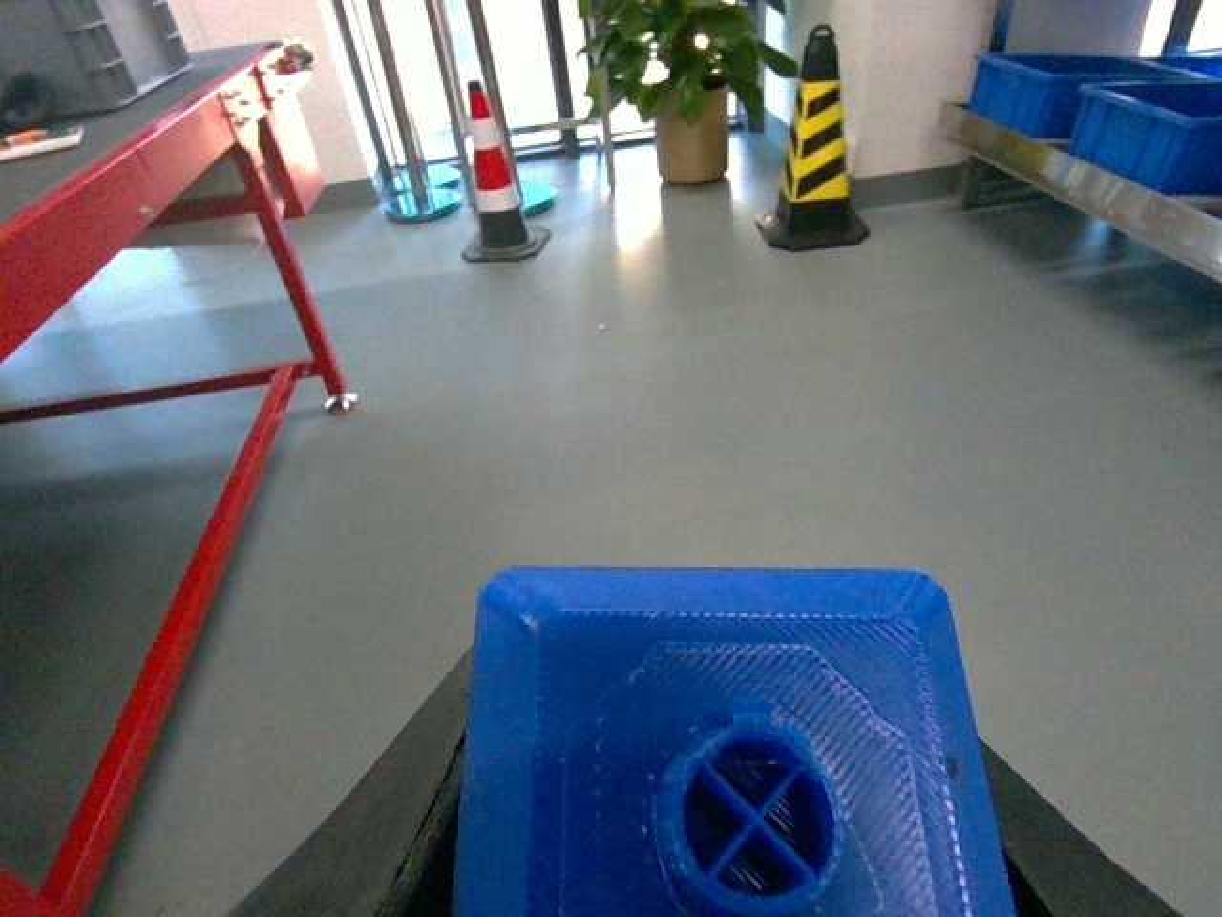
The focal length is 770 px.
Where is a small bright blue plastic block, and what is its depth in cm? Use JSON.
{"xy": [722, 744], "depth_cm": 6.1}
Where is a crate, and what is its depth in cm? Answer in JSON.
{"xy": [1148, 132], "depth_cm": 177.2}
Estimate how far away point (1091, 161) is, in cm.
194.2
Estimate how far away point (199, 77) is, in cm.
162.5
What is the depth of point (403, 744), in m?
0.067
